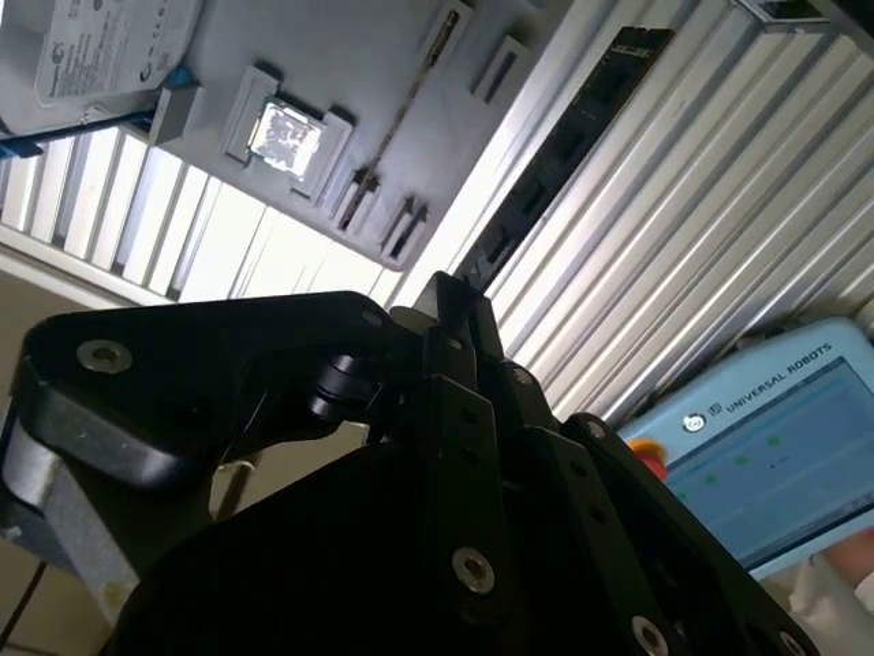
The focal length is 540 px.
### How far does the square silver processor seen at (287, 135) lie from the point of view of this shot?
Approximately 12.3 in

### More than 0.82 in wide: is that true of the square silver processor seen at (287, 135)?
Yes

